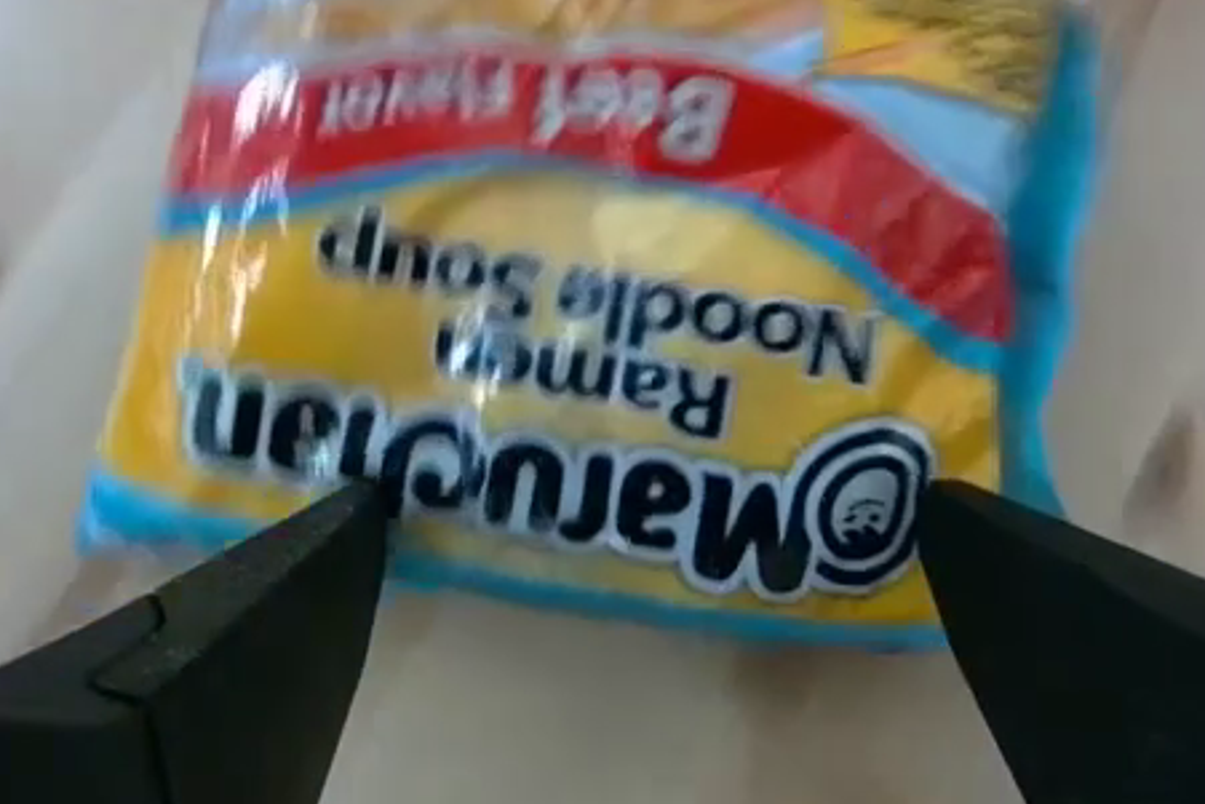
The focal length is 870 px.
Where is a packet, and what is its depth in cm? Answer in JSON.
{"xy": [605, 276], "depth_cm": 10.4}
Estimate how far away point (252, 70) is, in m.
0.109
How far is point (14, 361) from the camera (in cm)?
13.8
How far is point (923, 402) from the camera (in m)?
0.105
